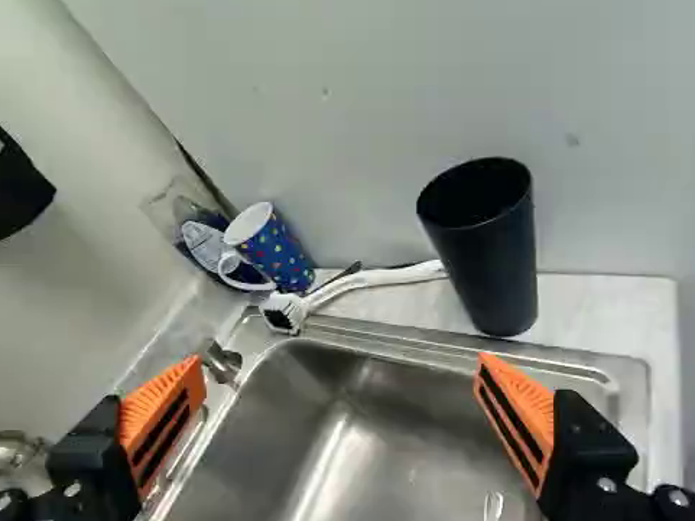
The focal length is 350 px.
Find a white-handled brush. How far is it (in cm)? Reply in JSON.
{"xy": [364, 282], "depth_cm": 50.3}
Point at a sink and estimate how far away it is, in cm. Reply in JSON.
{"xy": [350, 458], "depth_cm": 57.1}
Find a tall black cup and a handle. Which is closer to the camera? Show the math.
Tall black cup: at (484, 250), depth: about 27.0 cm
Handle: at (230, 276), depth: about 54.4 cm
Comparison: 27.0 < 54.4
Answer: tall black cup
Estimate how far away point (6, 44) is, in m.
0.393
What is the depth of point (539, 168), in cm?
30.2
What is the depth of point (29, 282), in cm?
43.6
